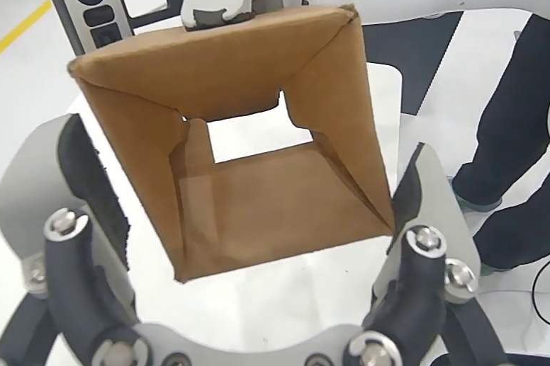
How wide is the cardboard @ x=154, y=88 from the gripper's point of view? 7.8 centimetres.
Estimate the distance between the camera and the cardboard @ x=154, y=88. 9.8 centimetres.
